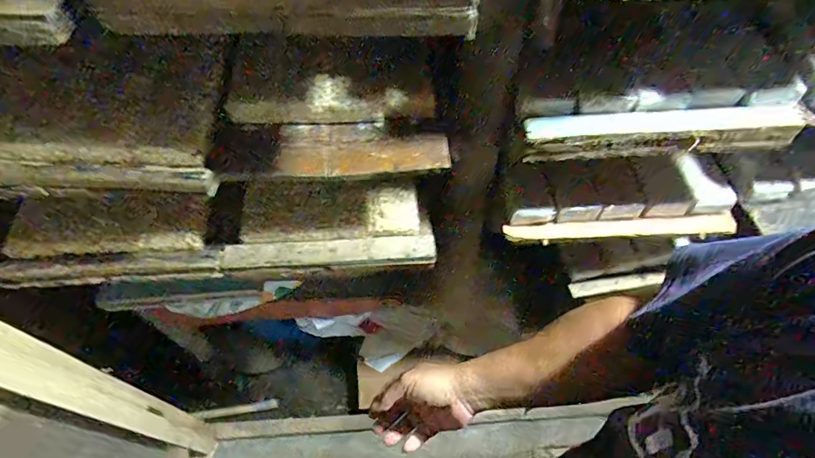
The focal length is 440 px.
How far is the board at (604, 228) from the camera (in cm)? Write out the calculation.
Endpoints: (504, 235), (736, 222)
Physical size ≈ 36.7 cm
Apparent size = √((736 - 504)² + (235 - 222)²) = 232 px
Distance = focal length × physical size / apparent size = 440 × 36.7 / 232 = 69.6 cm
